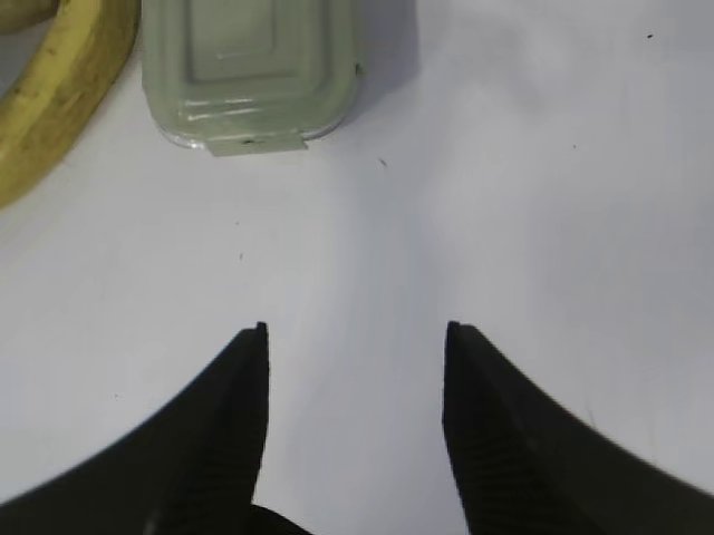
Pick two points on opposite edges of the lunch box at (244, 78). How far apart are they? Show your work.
Physical size ~ 10.3 cm
Endpoints: (142, 78), (359, 78)
Size in the image = 359 - 142 = 217 px
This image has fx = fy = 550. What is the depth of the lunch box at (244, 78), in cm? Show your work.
Depth = focal length * physical size / size in the image = 550 * 10.3 / 217 = 26.1 cm
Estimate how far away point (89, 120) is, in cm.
32.4
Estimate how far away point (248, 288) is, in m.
0.306
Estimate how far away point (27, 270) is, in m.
0.323
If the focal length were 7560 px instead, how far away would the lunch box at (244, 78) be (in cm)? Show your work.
Depth = focal length * physical size / size in the image = 7560 * 10.3 / 217 = 358.8 cm
